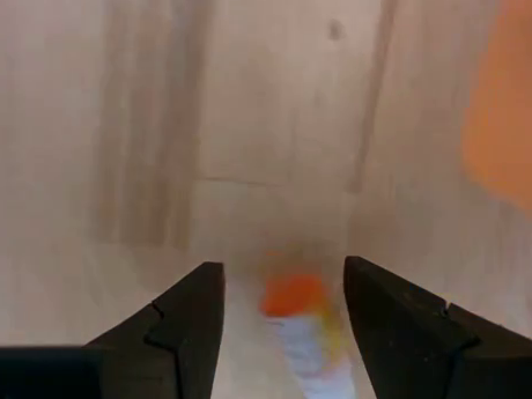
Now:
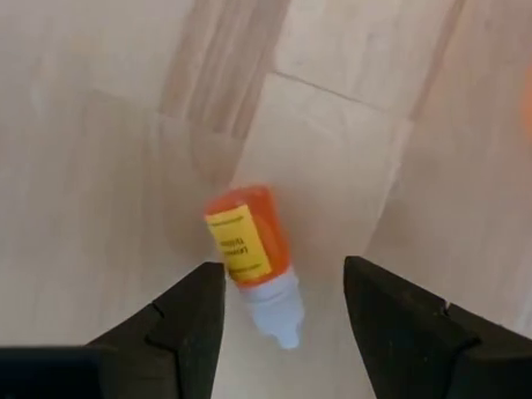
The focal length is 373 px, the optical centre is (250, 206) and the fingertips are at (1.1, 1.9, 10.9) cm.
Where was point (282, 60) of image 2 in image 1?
[208, 166]
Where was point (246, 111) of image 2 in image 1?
[182, 220]
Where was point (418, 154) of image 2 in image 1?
[364, 222]
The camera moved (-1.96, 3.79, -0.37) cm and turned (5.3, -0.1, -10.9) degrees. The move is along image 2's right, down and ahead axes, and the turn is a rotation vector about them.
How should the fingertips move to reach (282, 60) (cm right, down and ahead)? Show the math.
In image 1: (208, 166)
Lens distortion: small
Corrected for the turn = (208, 166) rotated by (-5.3, 0.1, 10.9) degrees = (214, 193)
Disparity in y = 193 - 60 = 133 px
Pixels from centre = 193 - 206 = -13 px
Depth = (focal length · move down - pixels from centre · move ahead) / disparity = (373 · 3.79 - (-13) · (-0.37)) / 133 = (1413.67 - 4.81) / 133 = 1408.86 / 133 = 10.6 cm
Right of the camera = (x - centre x) · depth / focal length = (282 - 250) · 10.6 / 373 = 0.9 cm
Down from the camera = (y - centre y) · depth / focal length = (60 - 206) · 10.6 / 373 = -4.1 cm
From the fingertips = (right, down, depth) - fingertips = (0.9, -4.1, 10.6) - (1.1, 1.9, 10.9) = (-0.2, -6.0, -0.3) cm
Between the fingers? no
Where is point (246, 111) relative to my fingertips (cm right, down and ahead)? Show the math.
In image 1: (182, 220)
Lens distortion: small
Corrected for the turn = (182, 220) rotated by (-5.3, 0.1, 10.9) degrees = (178, 241)
Disparity in y = 241 - 111 = 130 px
Pixels from centre = 241 - 206 = 35 px
Depth = (focal length · move down - pixels from centre · move ahead) / disparity = (373 · 3.79 - 35 · (-0.37)) / 130 = (1413.67 - (-12.95)) / 130 = 1426.62 / 130 = 11.0 cm
Right of the camera = (x - centre x) · depth / focal length = (246 - 250) · 11.0 / 373 = -0.1 cm
Down from the camera = (y - centre y) · depth / focal length = (111 - 206) · 11.0 / 373 = -2.8 cm
From the fingertips = (right, down, depth) - fingertips = (-0.1, -2.8, 11.0) - (1.1, 1.9, 10.9) = (-1.2, -4.7, 0.1) cm
Between the fingers? no
